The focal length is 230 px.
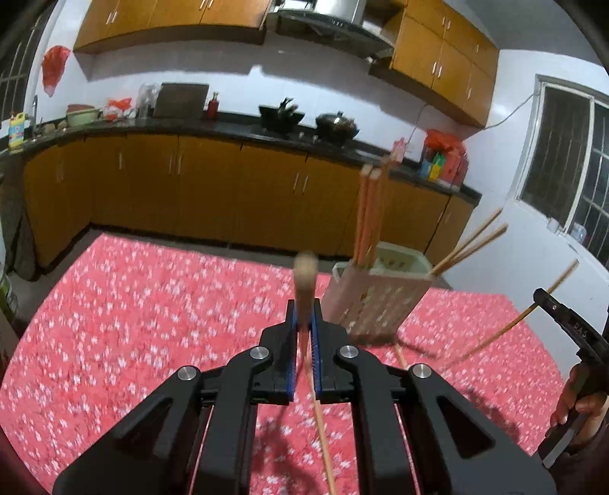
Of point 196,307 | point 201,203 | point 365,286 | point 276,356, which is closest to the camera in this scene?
point 276,356

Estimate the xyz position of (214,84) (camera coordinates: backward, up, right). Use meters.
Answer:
(-1.392, 1.254, -0.690)

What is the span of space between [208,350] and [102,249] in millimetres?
307

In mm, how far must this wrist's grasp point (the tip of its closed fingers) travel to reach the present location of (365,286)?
151

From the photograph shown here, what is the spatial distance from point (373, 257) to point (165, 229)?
1.51 meters

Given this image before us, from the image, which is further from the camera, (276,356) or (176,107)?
(176,107)

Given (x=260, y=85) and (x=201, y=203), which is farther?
(x=260, y=85)

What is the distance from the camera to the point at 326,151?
129.2cm

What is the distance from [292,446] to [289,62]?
2.04 metres

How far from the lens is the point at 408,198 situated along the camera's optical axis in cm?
153.8

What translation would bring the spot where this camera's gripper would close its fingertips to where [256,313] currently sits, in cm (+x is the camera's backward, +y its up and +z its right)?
(-20.9, -6.4, -7.1)

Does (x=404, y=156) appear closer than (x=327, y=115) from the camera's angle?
No

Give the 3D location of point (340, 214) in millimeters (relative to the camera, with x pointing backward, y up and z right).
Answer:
(-1529, 214, 244)

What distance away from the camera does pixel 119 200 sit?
46.81 inches

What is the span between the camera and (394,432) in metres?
0.04

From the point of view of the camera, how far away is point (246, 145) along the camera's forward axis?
3.927ft

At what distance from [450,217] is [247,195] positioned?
5.268ft

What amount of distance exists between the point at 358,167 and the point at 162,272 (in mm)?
1293

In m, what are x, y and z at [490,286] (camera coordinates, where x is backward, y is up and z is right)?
(-1.442, -0.314, 1.516)

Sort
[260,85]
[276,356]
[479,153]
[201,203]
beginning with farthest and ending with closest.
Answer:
[479,153]
[260,85]
[201,203]
[276,356]

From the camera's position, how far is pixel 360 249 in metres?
0.23

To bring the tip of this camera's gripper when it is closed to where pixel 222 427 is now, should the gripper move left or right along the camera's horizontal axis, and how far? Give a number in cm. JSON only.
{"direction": "left", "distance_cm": 2.1}

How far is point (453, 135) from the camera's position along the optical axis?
1821 millimetres

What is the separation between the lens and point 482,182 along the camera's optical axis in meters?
1.60

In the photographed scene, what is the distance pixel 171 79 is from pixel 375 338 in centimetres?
209.7

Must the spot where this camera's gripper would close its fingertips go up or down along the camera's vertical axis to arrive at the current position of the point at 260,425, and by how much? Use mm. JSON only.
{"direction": "down", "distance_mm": 157}

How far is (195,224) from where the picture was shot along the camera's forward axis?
4.570ft
